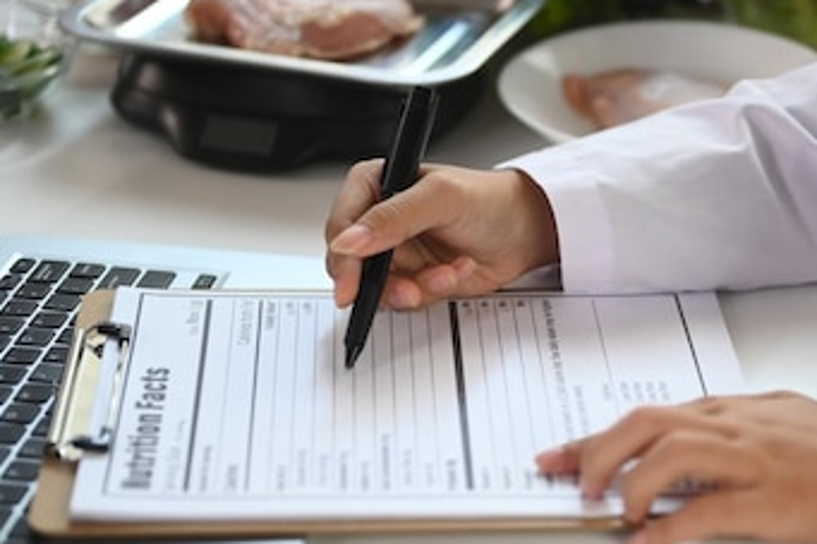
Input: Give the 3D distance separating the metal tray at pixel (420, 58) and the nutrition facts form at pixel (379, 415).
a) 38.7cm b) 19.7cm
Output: a
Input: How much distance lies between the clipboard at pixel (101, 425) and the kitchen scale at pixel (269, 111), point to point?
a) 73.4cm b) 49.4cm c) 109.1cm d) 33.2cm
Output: d
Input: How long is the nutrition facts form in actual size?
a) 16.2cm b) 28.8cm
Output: b
